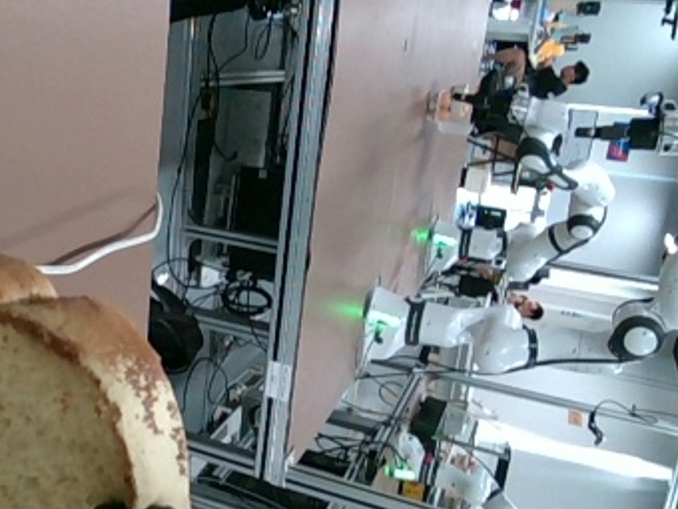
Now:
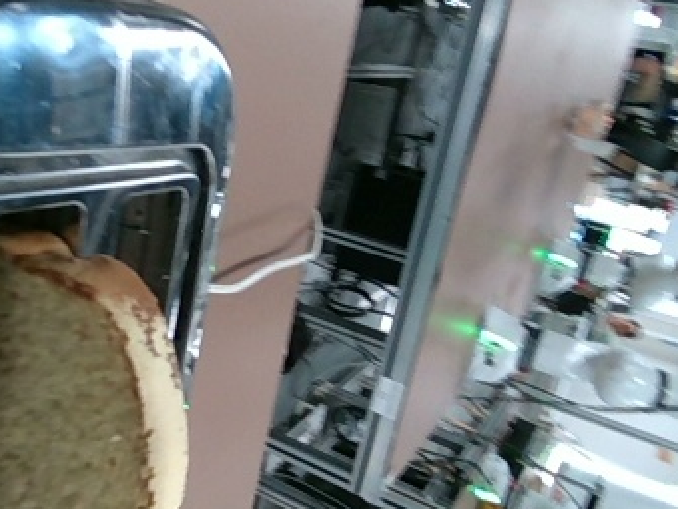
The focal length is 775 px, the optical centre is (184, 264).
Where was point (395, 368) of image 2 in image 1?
[281, 351]
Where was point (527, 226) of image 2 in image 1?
[402, 210]
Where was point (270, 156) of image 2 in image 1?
[97, 144]
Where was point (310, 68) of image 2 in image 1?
[127, 60]
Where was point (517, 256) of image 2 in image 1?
[397, 238]
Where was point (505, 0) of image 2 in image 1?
out of view
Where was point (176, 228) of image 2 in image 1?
out of view
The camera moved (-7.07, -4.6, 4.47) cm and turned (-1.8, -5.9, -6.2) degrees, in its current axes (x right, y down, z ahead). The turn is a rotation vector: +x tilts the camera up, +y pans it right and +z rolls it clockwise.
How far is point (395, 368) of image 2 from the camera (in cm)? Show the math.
Same point in image 1: (281, 351)
Lens distortion: small
Without the rotation = (281, 351) rotated by (1.8, 5.9, 6.2) degrees = (354, 342)
Shift in x = 354 - 395 = -41 px
Pixels from centre = 354 - 184 = 170 px
Depth = (focal length * move right - pixels from centre * move ahead) / shift = (775 * (-7.07) - 170 * 4.47) / (-41) = (-5479.25 - 759.9) / (-41) = -6239.15 / (-41) = 152.2 cm
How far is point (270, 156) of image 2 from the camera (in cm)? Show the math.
Same point in image 1: (97, 144)
Lens distortion: small
Without the rotation = (97, 144) rotated by (1.8, 5.9, 6.2) degrees = (192, 115)
Shift in x = 192 - 270 = -78 px
Pixels from centre = 192 - 184 = 8 px
Depth = (focal length * move right - pixels from centre * move ahead) / shift = (775 * (-7.07) - 8 * 4.47) / (-78) = (-5479.25 - 35.76) / (-78) = -5515.01 / (-78) = 70.7 cm
